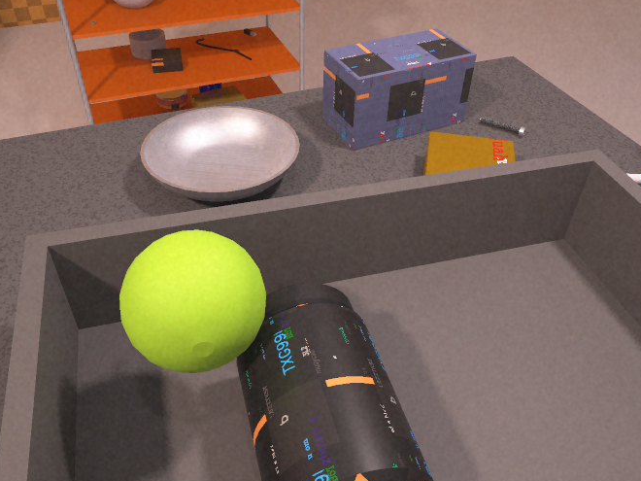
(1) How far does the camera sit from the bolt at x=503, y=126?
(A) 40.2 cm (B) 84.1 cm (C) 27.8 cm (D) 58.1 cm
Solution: D
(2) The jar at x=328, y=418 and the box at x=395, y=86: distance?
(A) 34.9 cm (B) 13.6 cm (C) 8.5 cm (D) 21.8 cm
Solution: A
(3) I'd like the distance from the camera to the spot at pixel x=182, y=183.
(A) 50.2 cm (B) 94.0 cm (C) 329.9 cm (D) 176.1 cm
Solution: A
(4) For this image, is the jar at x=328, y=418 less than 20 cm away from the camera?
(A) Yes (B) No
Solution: B
